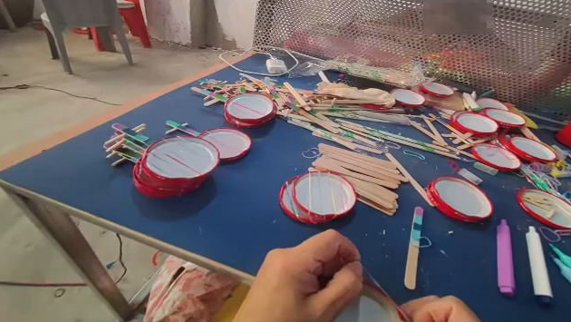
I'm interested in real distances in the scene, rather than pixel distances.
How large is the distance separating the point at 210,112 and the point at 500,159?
1.569ft

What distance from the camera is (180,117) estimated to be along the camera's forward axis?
0.45 metres

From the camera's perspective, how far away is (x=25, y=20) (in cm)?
232.1

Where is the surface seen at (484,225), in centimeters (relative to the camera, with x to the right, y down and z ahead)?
(23.5, 9.7, 36.0)

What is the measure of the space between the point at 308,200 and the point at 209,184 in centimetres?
11.5

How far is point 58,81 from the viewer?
6.214 ft

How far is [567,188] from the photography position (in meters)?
0.43

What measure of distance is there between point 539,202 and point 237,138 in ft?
1.38

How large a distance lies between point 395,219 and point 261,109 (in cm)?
25.7

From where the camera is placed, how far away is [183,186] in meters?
0.33

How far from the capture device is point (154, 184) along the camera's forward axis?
316 millimetres

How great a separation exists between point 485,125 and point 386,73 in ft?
0.80

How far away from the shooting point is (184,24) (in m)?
2.25

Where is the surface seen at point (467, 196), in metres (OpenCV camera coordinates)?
(0.225, 0.056, 0.368)

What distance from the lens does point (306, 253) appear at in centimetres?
23.6

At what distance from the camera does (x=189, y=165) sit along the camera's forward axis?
12.60 inches

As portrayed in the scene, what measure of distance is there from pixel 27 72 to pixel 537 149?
2.64 m

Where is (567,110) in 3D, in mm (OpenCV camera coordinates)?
(664, -146, 607)
